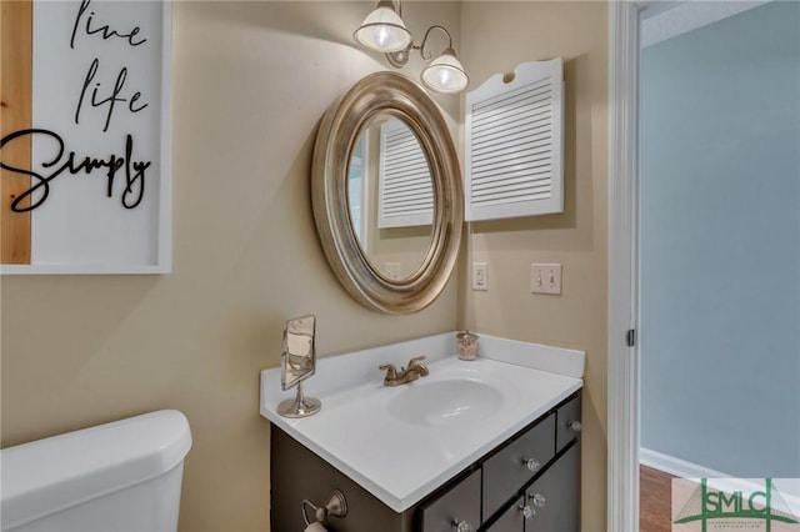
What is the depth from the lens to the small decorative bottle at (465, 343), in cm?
152.1
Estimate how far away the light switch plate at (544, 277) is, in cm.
138.7
